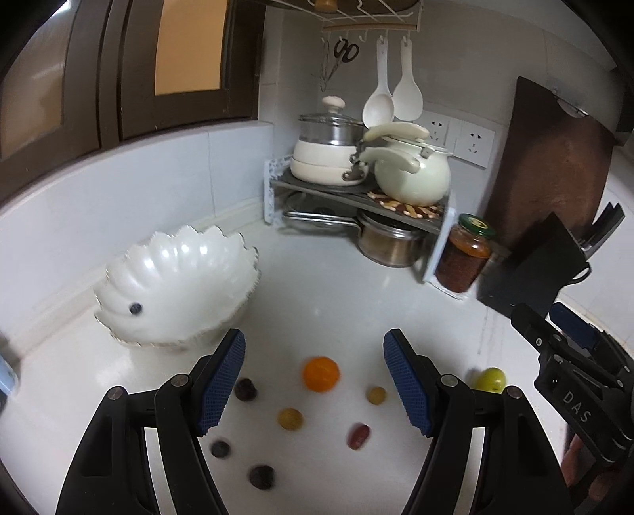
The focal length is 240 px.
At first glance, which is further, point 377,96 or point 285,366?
point 377,96

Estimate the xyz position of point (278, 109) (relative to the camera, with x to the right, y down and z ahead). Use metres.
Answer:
(-0.089, -0.396, 0.506)

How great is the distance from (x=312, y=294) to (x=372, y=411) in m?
0.22

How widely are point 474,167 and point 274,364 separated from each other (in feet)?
1.83

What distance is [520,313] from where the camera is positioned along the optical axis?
0.12 m

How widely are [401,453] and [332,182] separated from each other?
0.47 metres

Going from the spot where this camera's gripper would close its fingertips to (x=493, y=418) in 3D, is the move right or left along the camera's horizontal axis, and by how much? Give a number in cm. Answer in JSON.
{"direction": "right", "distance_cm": 6.3}

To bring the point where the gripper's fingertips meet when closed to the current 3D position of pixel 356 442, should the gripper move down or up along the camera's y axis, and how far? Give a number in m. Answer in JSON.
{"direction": "down", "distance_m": 0.152}

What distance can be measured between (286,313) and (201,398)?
12.33 inches

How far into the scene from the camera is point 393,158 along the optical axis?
353 millimetres

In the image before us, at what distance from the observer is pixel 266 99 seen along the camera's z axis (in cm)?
50.0

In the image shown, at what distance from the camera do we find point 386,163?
0.41 meters

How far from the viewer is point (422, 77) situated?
1.262 ft

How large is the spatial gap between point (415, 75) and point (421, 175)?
279 millimetres

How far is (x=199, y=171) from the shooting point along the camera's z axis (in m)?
0.43

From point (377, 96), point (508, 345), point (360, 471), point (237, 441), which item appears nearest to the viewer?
point (360, 471)

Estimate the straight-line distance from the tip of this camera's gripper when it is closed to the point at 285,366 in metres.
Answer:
0.20

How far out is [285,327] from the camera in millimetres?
354

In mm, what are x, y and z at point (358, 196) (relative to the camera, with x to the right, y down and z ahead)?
(86, -143, 461)

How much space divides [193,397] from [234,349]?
0.114ft

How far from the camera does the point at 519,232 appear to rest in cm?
39.1

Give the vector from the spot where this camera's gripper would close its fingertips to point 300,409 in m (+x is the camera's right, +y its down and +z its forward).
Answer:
(-0.017, 0.130, 0.122)

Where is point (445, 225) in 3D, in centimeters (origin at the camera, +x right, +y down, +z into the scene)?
(22.0, -7.2, 36.3)

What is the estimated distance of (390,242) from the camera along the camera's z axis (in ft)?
1.50

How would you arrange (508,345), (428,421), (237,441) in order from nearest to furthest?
(428,421)
(237,441)
(508,345)

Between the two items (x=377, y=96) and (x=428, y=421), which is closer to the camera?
(x=428, y=421)
